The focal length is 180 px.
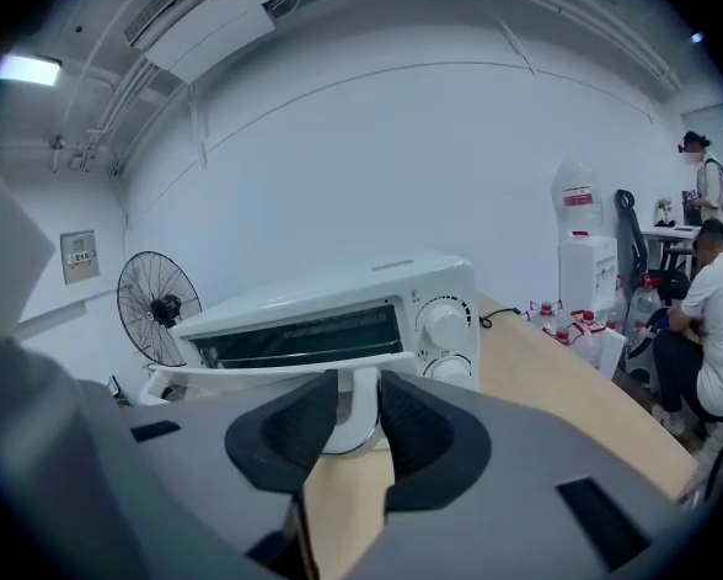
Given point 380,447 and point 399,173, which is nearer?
point 380,447

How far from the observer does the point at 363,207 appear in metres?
0.983

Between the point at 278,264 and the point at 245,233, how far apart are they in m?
0.335

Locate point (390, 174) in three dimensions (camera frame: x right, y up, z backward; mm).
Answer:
(163, 640, -918)

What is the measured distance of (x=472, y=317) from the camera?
16.4 cm

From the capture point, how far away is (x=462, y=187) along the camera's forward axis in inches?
34.93

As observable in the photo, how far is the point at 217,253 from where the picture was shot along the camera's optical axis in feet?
3.846

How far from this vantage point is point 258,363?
0.250 meters

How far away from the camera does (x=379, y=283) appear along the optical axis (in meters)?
0.169

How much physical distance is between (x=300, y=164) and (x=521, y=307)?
168.9 cm

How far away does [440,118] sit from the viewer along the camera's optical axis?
79.1 cm

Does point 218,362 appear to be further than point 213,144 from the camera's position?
No

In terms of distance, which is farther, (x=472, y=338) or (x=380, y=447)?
(x=380, y=447)

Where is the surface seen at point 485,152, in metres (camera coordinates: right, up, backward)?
(0.729, 0.794, -0.809)

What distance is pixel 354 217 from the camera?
39.43 inches

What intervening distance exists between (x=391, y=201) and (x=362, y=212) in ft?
0.578

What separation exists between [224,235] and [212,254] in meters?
0.204

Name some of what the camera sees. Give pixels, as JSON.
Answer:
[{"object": "door handle", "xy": [359, 415]}]
